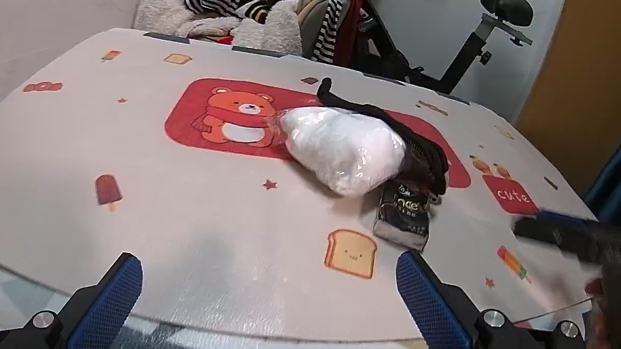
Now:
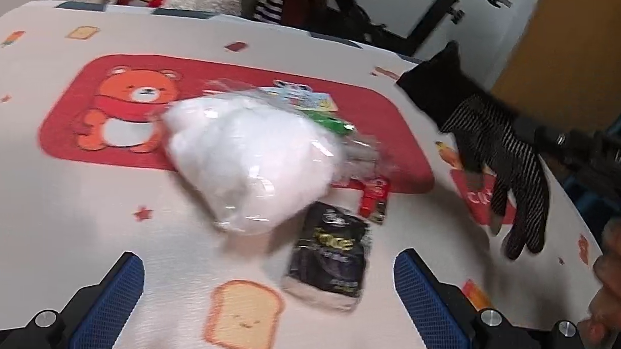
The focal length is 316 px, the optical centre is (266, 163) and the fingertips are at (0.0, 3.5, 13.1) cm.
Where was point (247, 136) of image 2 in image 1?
[349, 129]
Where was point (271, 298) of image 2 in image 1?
[368, 241]
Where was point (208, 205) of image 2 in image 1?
[320, 179]
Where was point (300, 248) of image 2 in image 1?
[384, 205]
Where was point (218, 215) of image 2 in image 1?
[330, 181]
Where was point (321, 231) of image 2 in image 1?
[397, 197]
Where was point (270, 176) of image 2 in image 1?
[369, 152]
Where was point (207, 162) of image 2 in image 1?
[324, 144]
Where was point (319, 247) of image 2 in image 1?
[398, 205]
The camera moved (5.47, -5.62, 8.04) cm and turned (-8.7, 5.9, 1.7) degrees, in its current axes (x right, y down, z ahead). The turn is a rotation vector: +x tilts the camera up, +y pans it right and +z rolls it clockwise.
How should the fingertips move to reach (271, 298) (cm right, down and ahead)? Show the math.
In image 1: (368, 241)
Lens distortion: small
With the camera's turn undone = (368, 241) rotated by (8.7, -5.9, -1.7) degrees = (333, 188)
Disparity in y = 188 - 298 = -110 px
Pixels from centre = 188 - 163 = 25 px
Depth = (focal length × move down - pixels from centre × move ahead) / disparity = (316 × (-5.62) - 25 × 8.04) / (-110) = (-1775.92 - 201) / (-110) = -1976.92 / (-110) = 18.0 cm
Right of the camera ≈ 0.3 cm
Down from the camera ≈ 8.3 cm
Offset = (right, down, depth) - fingertips = (0.3, 8.3, 18.0) - (0.0, 3.5, 13.1) = (0.3, 4.8, 4.9) cm
Would closing now pinch that exact spot? no
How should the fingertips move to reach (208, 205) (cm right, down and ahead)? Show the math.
In image 1: (320, 179)
Lens distortion: small
With the camera's turn undone = (320, 179) rotated by (8.7, -5.9, -1.7) degrees = (287, 130)
Disparity in x = 287 - 208 = 79 px
Pixels from centre = 287 - 266 = 21 px
Depth = (focal length × move right - pixels from centre × move ahead) / disparity = (316 × 5.47 - 21 × 8.04) / 79 = (1728.52 - 168.84) / 79 = 1559.68 / 79 = 19.7 cm
Right of the camera = (x - centre x) × depth / focal length = (208 - 266) × 19.7 / 316 = -3.6 cm
Down from the camera = (y - centre y) × depth / focal length = (205 - 163) × 19.7 / 316 = 2.6 cm
Offset = (right, down, depth) - fingertips = (-3.6, 2.6, 19.7) - (0.0, 3.5, 13.1) = (-3.6, -0.9, 6.6) cm
Would closing now pinch that exact spot? no
